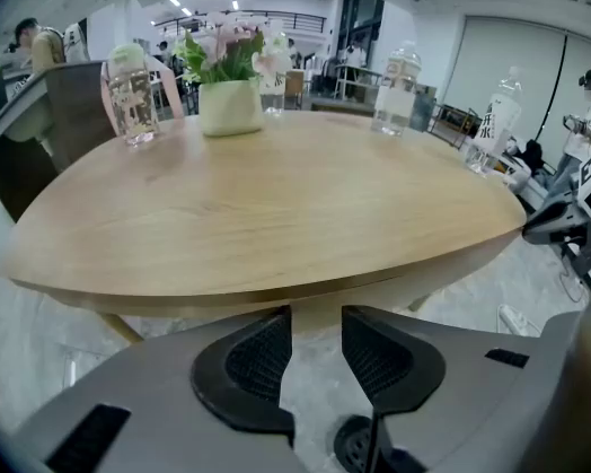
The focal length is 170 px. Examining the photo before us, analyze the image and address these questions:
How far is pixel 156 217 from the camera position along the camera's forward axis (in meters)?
0.10

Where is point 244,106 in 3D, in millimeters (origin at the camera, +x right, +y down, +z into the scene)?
(-76, -180, 199)

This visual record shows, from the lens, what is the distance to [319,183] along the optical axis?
5.32 inches

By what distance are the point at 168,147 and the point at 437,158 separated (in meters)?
0.43

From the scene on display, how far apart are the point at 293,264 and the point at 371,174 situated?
0.13 m

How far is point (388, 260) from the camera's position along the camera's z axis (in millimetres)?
85

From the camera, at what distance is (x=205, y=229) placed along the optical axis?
0.10 metres

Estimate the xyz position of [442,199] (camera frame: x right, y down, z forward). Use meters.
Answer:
(0.145, -0.035, 0.131)

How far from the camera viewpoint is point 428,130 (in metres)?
2.14

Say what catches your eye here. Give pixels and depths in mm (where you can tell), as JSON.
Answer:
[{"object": "bottle", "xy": [398, 95], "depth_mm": 233}, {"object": "glass jar", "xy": [131, 104]}, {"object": "flower pot", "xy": [231, 108], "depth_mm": 195}]

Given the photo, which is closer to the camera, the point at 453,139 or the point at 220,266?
the point at 220,266

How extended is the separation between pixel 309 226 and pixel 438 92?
12.552 ft

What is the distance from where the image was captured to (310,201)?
0.12 m

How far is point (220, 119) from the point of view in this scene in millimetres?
199

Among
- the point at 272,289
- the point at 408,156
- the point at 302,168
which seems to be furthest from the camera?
the point at 408,156

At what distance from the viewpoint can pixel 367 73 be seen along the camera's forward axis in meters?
2.63

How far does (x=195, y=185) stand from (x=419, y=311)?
0.68 meters

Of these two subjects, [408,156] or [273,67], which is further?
[408,156]
